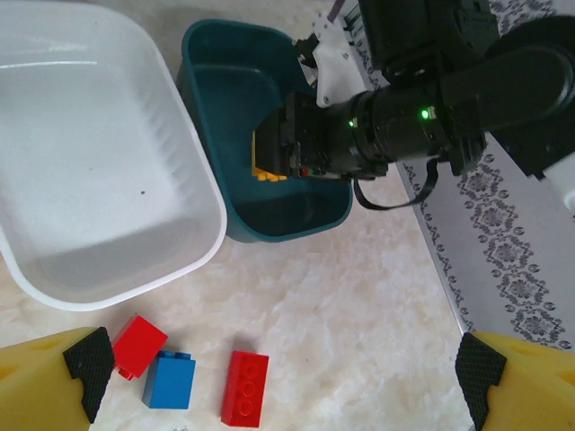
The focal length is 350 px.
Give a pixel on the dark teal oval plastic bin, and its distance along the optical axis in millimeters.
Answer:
(225, 100), 426 millimeters

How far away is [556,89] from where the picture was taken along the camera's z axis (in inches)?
5.95

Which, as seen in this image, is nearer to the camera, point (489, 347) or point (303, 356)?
point (489, 347)

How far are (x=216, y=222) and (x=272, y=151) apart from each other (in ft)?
0.26

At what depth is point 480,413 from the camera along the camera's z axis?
0.277ft

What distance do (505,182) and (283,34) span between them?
1.286 ft

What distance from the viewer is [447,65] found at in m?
0.21

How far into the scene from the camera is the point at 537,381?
66mm

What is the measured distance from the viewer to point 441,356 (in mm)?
516

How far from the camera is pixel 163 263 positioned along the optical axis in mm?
336

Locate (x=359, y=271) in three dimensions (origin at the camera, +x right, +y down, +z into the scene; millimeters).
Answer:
(105, 71, 473)

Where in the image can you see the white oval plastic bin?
(193, 175)

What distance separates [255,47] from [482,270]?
0.50 meters

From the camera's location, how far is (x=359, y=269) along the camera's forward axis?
18.66 inches

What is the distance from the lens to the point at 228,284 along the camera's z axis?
0.37 m

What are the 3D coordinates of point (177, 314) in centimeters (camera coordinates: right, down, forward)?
(-9.9, 9.2, 33.6)

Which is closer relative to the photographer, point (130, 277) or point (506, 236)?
point (130, 277)

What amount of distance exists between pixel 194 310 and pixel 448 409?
398 millimetres
